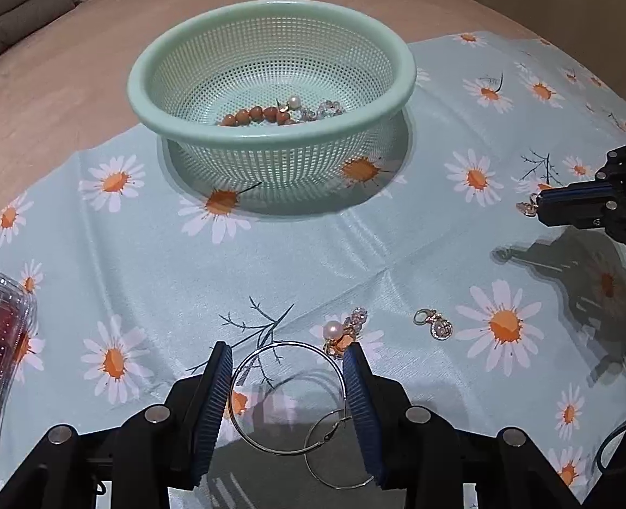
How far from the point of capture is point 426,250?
0.217 m

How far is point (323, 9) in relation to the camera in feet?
0.819

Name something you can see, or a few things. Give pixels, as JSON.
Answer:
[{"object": "large silver hoop earring", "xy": [287, 398]}, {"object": "mint-green plastic mesh basket", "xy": [188, 54]}, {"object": "brown bead bracelet", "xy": [256, 117]}]

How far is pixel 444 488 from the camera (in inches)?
2.05

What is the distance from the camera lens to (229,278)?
7.97 inches

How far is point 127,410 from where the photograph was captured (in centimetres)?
15.9

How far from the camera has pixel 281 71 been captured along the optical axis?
304mm

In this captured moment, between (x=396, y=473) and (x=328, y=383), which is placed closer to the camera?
(x=396, y=473)

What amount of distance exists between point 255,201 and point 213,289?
0.070m

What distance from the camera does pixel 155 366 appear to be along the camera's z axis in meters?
0.173

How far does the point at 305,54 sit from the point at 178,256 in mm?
233

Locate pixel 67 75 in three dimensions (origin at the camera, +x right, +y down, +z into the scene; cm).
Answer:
(-36.4, -28.0, 35.5)

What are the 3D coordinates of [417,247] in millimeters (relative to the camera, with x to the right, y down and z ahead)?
(70, -5, 219)

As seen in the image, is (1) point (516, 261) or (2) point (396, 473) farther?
(1) point (516, 261)

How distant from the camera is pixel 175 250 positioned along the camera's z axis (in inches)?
8.25

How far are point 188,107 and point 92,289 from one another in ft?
0.588

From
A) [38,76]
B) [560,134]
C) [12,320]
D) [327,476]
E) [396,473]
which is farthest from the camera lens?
[38,76]

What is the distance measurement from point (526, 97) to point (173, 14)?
555 millimetres
